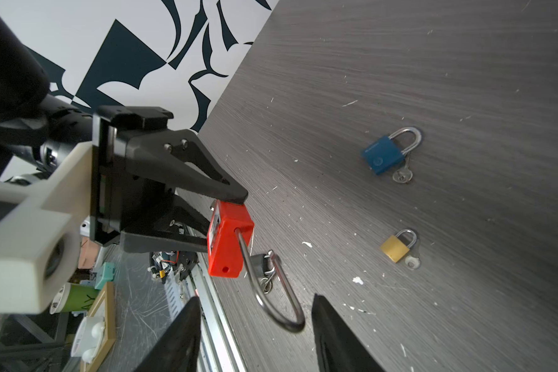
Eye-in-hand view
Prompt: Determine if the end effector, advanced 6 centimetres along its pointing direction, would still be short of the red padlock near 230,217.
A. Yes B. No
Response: B.

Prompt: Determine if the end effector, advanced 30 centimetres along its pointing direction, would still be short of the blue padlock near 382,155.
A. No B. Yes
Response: A.

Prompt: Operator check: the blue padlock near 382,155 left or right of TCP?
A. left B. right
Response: B.

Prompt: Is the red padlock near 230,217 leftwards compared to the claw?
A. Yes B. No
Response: A.

